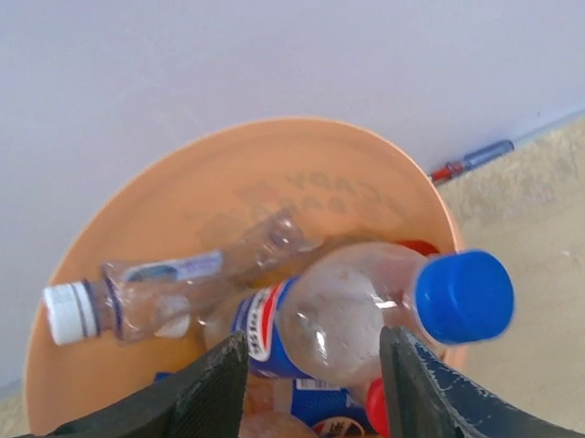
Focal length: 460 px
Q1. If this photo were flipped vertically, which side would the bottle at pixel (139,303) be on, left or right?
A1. Left.

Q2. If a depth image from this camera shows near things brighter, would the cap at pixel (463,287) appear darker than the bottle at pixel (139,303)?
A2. No.

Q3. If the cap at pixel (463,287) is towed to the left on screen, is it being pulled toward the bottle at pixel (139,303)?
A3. Yes.

